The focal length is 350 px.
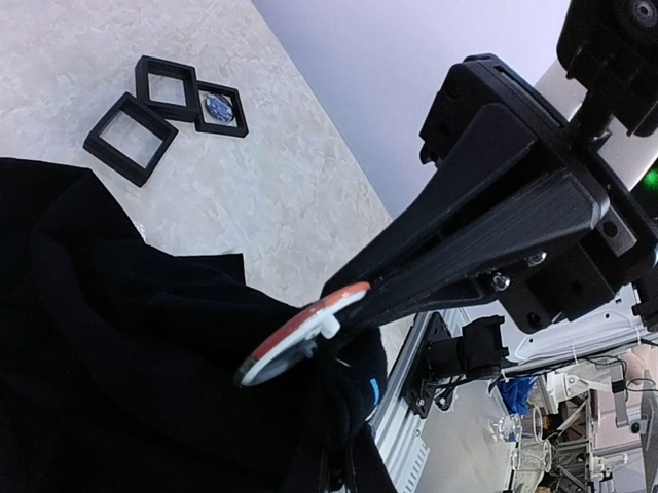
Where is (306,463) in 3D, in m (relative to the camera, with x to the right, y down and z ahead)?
(-0.005, 0.049, 0.070)

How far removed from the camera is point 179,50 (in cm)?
37.8

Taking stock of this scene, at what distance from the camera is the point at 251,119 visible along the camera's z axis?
0.44 meters

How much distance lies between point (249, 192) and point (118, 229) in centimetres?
17.3

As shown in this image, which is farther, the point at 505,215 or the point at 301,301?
the point at 301,301

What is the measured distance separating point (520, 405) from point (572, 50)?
37.77 inches

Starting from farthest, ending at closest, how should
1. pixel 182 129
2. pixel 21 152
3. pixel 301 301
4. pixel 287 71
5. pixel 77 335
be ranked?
pixel 287 71
pixel 301 301
pixel 182 129
pixel 21 152
pixel 77 335

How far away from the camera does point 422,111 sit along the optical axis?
0.57m

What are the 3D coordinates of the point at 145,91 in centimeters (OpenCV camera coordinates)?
(-18.2, -15.1, 30.6)

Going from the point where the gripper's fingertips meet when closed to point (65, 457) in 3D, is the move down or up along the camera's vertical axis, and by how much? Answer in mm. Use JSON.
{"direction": "down", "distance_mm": 78}

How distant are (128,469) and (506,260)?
22.8 cm

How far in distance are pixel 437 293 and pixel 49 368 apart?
0.22 m

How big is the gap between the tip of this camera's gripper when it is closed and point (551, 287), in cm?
9.5

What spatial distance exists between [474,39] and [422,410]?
582 millimetres

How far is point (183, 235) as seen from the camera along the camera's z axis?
0.32 m

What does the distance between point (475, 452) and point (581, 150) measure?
69.4cm

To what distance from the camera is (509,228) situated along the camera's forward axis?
0.279ft

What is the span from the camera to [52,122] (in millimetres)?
239

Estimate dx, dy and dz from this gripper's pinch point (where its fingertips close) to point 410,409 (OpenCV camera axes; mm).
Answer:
(121, 191, 388)

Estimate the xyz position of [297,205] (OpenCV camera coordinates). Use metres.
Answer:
(-0.038, -0.047, 0.451)

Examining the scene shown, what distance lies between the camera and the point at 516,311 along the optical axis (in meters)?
0.13

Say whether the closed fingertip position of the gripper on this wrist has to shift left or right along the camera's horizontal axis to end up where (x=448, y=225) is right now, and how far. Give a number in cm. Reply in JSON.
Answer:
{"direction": "right", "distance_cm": 3.3}

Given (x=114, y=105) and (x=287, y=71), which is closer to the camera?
(x=114, y=105)

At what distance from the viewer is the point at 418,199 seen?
0.10 meters

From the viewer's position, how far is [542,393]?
3.601 ft

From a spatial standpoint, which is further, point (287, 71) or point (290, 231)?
point (287, 71)

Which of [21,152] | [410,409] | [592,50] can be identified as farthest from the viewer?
[410,409]
